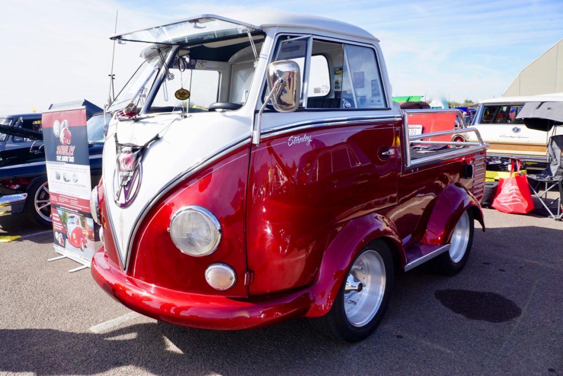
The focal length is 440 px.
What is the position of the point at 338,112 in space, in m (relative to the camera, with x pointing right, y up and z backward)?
(0.40, 0.53, -3.11)

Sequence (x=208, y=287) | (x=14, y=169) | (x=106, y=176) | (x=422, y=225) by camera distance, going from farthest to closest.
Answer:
1. (x=14, y=169)
2. (x=422, y=225)
3. (x=106, y=176)
4. (x=208, y=287)

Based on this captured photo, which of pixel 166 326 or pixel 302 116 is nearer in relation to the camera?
pixel 302 116

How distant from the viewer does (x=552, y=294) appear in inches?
162

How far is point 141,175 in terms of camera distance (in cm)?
280

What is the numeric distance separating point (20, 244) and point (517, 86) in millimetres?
28022

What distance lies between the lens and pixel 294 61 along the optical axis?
2510mm

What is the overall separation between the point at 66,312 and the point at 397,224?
2.92 metres

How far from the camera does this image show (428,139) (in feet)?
24.7

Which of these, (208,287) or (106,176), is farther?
(106,176)

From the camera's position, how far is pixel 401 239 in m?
3.62

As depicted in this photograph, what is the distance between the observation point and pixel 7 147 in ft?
31.5

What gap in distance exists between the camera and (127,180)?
114 inches

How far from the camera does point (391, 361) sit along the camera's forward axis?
3006 millimetres

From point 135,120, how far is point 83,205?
159 cm

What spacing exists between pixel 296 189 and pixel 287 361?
120 cm

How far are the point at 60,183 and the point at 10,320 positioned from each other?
1.49m

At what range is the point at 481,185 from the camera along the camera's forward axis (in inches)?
209

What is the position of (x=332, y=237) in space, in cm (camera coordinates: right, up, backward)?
(34, -33, -294)

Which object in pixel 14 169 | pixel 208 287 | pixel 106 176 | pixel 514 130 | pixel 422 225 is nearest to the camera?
pixel 208 287

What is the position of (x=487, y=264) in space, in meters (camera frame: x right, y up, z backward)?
(2.31, -0.86, -4.98)

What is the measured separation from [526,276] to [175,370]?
3.66m

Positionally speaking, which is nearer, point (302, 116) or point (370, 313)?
point (302, 116)
